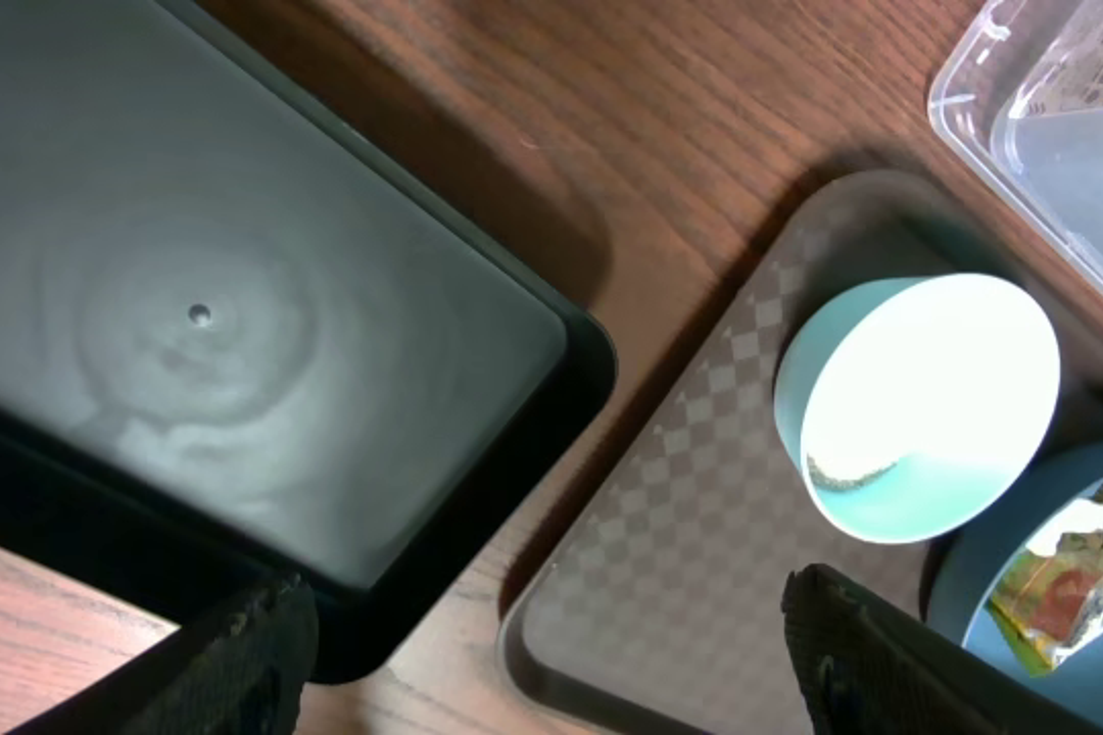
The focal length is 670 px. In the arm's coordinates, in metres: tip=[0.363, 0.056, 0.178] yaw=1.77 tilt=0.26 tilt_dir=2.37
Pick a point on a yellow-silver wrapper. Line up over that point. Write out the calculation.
Yellow-silver wrapper: pixel (1067, 584)
Going straight down, the gripper lands at: (445, 312)
Gap right in the image ≈ 0.297 m
Gap up in the image ≈ -0.136 m
Image right, in the arm's axes = (cos(yaw), sin(yaw)) = (cos(1.77), sin(1.77)) = (-0.198, 0.980)
Image up, in the arm's axes = (-sin(yaw), cos(yaw)) = (-0.980, -0.198)
Move = gap right × image right + gap up × image up = 0.297 × (-0.198, 0.980) + (-0.136) × (-0.980, -0.198) = (0.074, 0.318) m
New position = tip + move = (0.363, 0.056) + (0.074, 0.318) = (0.437, 0.374) m
Length of the move = √(0.074² + 0.318²) = 0.326 m
Lined up already (within 0.02 m)? 0.326 ≥ 0.02, so no
